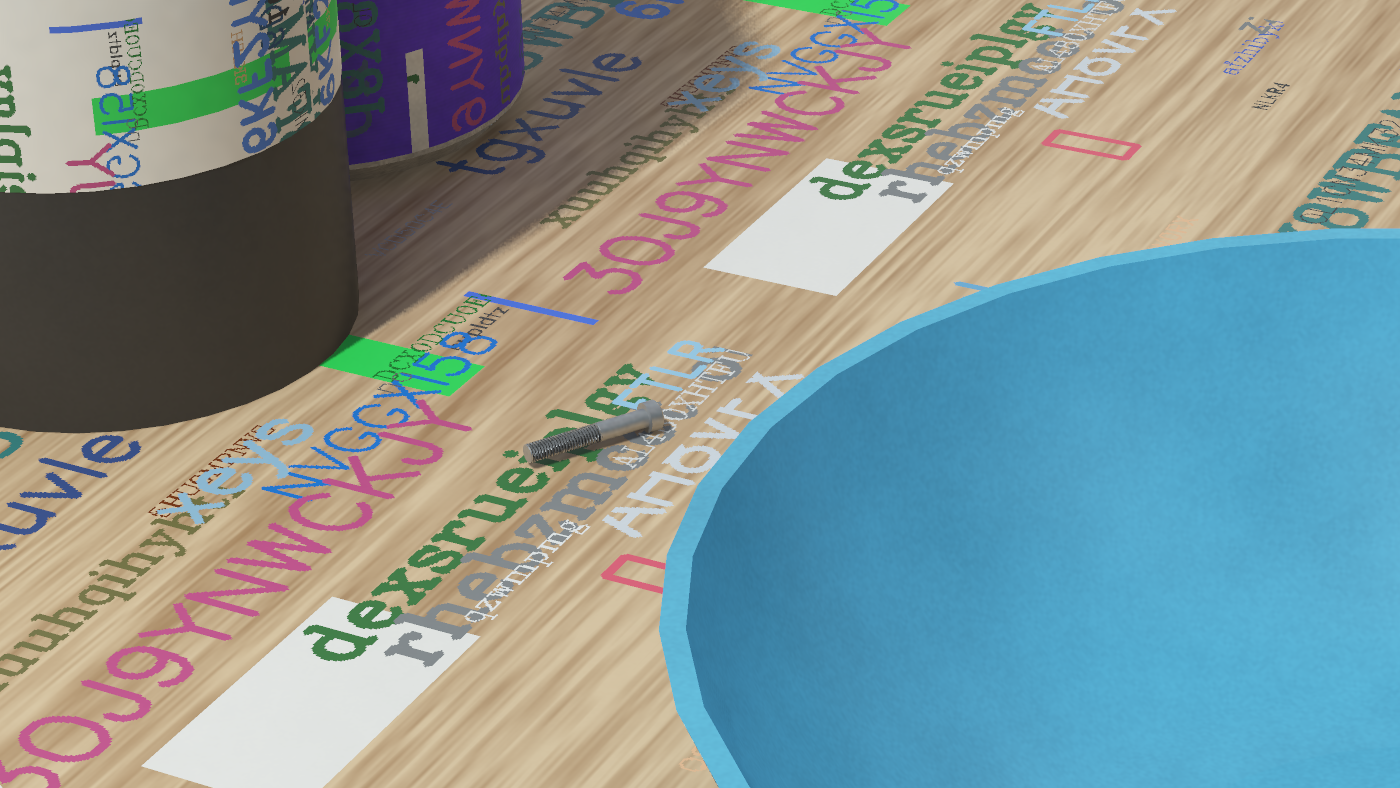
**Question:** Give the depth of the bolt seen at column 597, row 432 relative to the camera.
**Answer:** Around 54.2 centimeters.

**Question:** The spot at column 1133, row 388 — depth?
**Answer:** Around 48.2 centimeters.

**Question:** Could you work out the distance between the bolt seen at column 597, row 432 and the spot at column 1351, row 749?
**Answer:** Around 13.1 centimeters.

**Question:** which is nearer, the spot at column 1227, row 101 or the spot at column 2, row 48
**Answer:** The spot at column 2, row 48.

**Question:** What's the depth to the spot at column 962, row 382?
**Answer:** Around 47.1 centimeters.

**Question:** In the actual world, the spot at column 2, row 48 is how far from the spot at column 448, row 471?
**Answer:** Around 8.8 centimeters.

